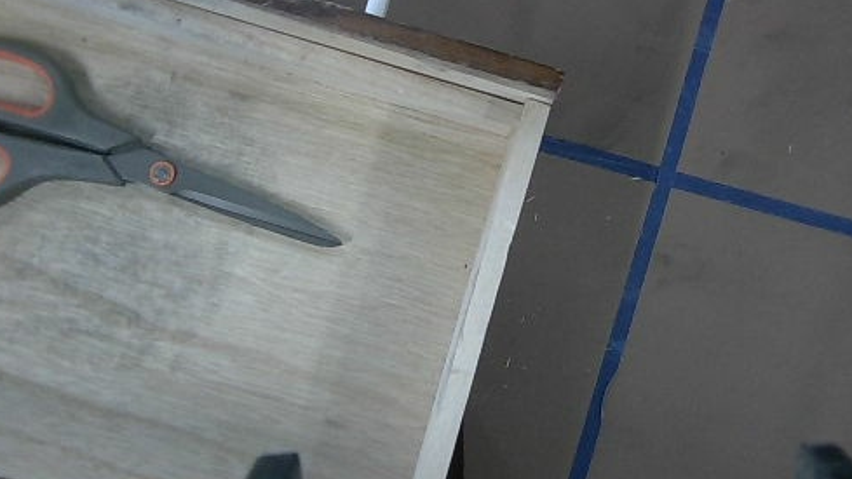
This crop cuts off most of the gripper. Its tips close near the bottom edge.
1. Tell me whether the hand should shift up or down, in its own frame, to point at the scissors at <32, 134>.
up
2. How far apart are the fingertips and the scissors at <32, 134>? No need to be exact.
approximately 29 cm
